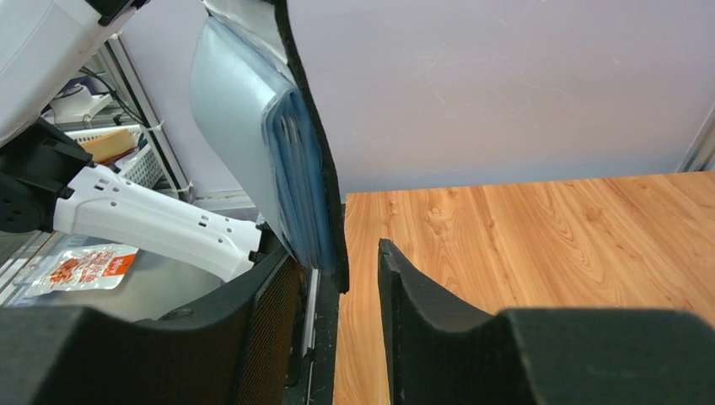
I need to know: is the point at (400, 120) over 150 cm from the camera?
nope

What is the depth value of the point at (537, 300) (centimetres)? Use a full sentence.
The camera sees the point at (537, 300) at a depth of 50.1 cm.

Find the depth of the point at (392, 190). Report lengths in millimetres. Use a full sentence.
The estimated depth of the point at (392, 190) from the camera is 749 mm.

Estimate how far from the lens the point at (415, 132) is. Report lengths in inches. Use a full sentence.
The point at (415, 132) sits 26.5 in from the camera.

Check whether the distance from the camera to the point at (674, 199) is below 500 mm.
nope

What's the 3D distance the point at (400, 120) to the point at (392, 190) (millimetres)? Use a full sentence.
The point at (400, 120) and the point at (392, 190) sit about 154 mm from each other.

